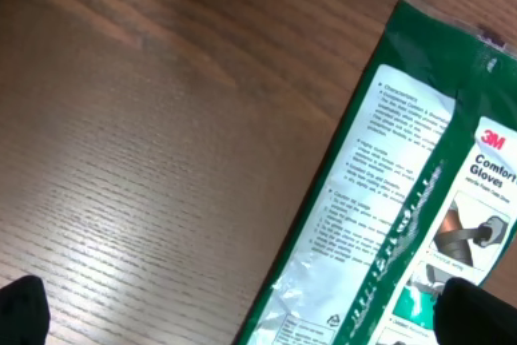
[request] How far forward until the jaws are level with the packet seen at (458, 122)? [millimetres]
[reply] Roughly 169 millimetres.
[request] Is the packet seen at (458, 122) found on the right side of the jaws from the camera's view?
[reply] Yes
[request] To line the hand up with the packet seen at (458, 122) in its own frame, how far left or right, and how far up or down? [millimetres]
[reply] 132 millimetres to the right, then 28 millimetres down.
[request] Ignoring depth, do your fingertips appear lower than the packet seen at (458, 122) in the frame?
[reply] Yes.
